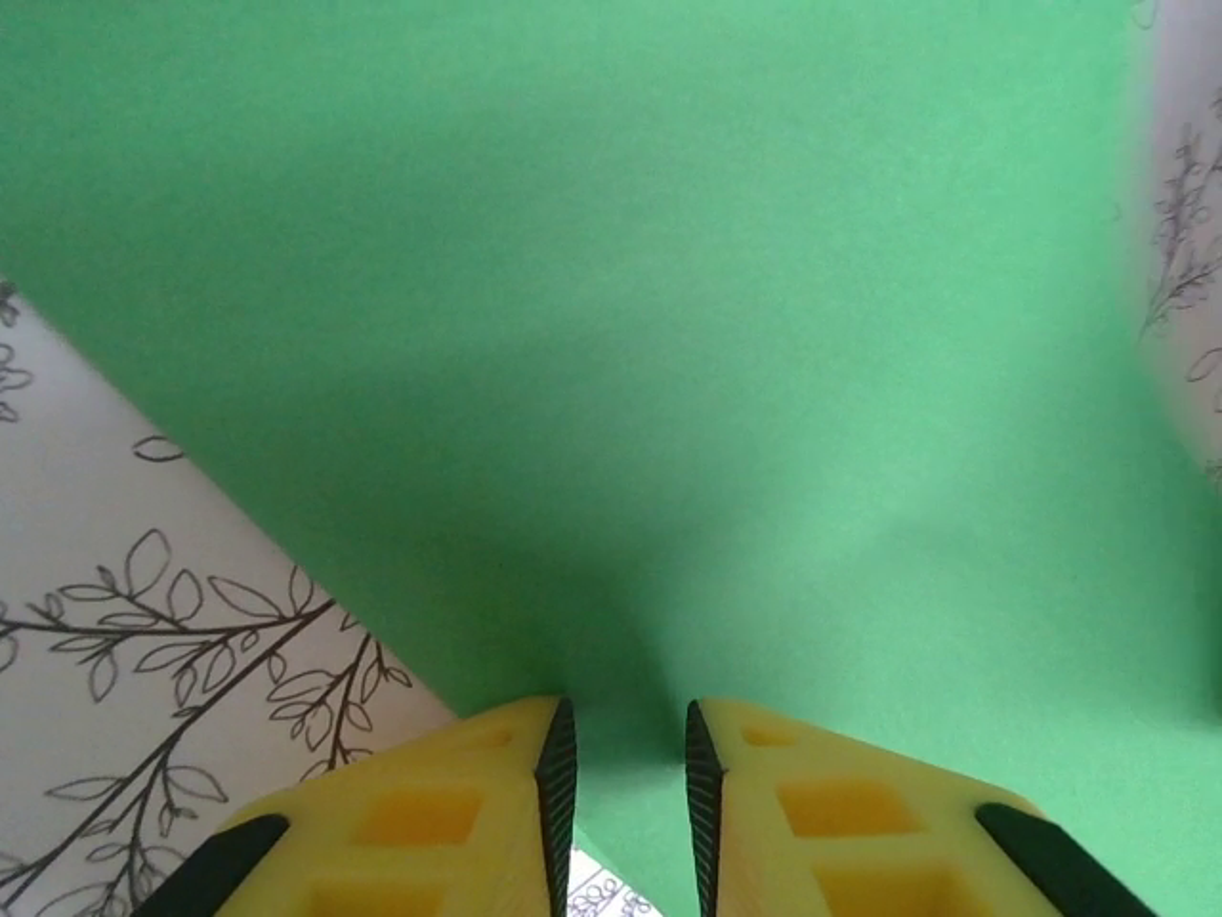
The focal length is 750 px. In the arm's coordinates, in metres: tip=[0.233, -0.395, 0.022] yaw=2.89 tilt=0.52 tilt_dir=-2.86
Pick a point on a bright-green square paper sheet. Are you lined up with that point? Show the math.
Bright-green square paper sheet: pixel (669, 352)
Spot straight below the gripper: (619, 718)
Gap right in the picture ≈ 0.007 m
Gap up in the picture ≈ 0.047 m
Picture right, in the arm's axes = (cos(yaw), sin(yaw)) = (cos(2.89), sin(2.89)) = (-0.969, 0.249)
Picture up, in the arm's axes = (-sin(yaw), cos(yaw)) = (-0.249, -0.969)
Move = gap right · picture right + gap up · picture up = 0.007 · (-0.969, 0.249) + 0.047 · (-0.249, -0.969) = (-0.018, -0.044) m
Target = tip + move = (0.233, -0.395) + (-0.018, -0.044) = (0.215, -0.439) m
Length of the move = √((-0.018)² + (-0.044)²) = 0.048 m
Lined up (within 0.02 m)? 0.048 ≥ 0.02, so no
